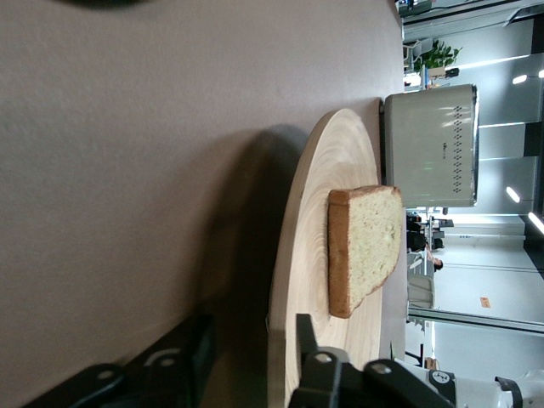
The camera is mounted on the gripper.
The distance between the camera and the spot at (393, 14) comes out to 95.9 centimetres.
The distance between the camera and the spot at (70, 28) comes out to 10.3 centimetres.
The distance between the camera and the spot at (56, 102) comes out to 10.0 centimetres.
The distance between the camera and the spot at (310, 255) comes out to 23.3 centimetres.
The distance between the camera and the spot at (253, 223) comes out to 20.7 centimetres.
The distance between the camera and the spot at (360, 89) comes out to 53.1 centimetres.
